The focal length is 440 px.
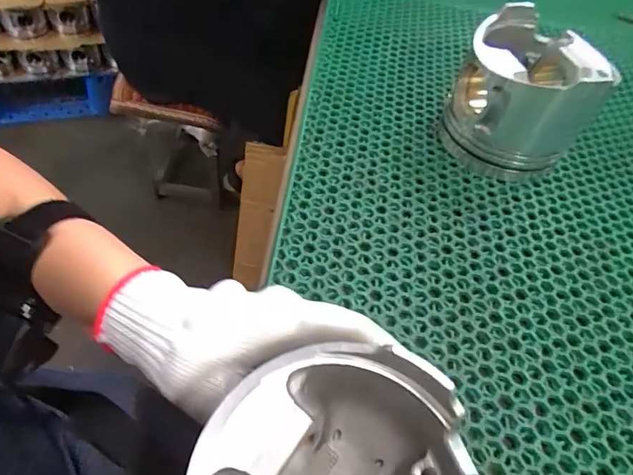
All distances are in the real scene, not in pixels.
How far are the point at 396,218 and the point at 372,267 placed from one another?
0.182ft

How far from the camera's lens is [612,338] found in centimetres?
31.7

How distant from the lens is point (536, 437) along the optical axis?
26.7 cm

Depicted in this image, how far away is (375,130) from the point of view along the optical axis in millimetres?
435

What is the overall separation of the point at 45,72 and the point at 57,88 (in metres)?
0.087

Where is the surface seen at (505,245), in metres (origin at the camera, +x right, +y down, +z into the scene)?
(0.147, 0.007, 0.359)

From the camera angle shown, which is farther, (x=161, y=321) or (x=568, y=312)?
(x=568, y=312)

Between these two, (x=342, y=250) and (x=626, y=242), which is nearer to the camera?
(x=342, y=250)

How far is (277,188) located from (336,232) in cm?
54.7

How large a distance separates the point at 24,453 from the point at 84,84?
1.225 metres

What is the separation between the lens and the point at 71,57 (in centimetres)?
116.6

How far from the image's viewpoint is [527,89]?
0.345 metres

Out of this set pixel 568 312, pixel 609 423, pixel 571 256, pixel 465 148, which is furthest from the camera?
pixel 465 148

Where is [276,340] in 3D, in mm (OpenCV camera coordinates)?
(-19, 47, 200)

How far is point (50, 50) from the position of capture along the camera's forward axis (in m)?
1.144

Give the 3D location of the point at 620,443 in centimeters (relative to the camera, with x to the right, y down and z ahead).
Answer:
(18.0, 12.3, 27.4)

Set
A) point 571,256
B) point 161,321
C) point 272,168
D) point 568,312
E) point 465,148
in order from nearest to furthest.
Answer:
point 161,321 → point 568,312 → point 571,256 → point 465,148 → point 272,168

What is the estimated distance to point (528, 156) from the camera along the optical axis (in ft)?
1.287

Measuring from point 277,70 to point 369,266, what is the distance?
558mm

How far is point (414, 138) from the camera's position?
0.433 metres

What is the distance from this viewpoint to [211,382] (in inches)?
7.70

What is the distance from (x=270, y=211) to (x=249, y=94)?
23.2cm

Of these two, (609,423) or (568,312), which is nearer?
(609,423)
